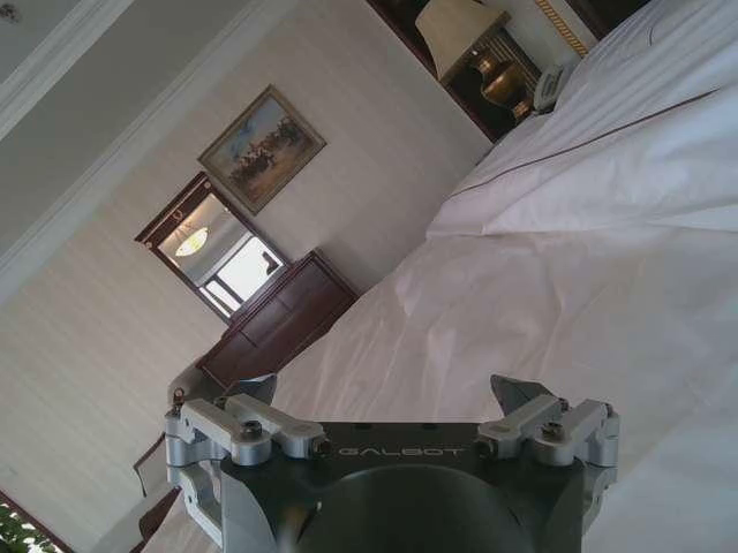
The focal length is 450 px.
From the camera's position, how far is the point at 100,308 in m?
3.573

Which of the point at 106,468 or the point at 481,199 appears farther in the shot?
the point at 106,468

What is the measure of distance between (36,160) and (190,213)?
1018 mm

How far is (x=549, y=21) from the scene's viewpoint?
197.4cm

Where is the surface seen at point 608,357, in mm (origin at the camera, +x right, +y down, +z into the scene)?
(201, 63, 369)

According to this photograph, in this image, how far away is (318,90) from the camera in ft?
11.362

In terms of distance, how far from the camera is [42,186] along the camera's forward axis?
3086 mm

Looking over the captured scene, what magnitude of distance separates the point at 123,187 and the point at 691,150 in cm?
379.4

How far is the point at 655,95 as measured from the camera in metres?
0.539

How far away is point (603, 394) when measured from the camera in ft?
1.121

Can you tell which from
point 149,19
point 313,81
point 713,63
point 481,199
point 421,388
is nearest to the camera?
point 713,63

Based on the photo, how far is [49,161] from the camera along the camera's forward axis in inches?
115.39

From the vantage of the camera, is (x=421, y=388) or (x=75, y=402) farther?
(x=75, y=402)

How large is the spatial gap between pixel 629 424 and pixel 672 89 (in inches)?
16.13

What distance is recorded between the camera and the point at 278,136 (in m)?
3.483

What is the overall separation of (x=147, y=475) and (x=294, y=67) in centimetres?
343.2

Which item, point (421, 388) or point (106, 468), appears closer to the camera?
point (421, 388)

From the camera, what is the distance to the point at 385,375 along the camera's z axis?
2.498 feet

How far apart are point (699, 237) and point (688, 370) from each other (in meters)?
0.187

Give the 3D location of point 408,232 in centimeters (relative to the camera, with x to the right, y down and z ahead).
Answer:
(36.3, -38.8, 361.6)

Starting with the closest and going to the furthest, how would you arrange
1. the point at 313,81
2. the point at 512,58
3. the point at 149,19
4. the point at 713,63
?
the point at 713,63 → the point at 512,58 → the point at 149,19 → the point at 313,81

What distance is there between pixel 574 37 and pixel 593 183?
176.4cm

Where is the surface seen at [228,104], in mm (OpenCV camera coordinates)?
(-1030, -1355, 3445)
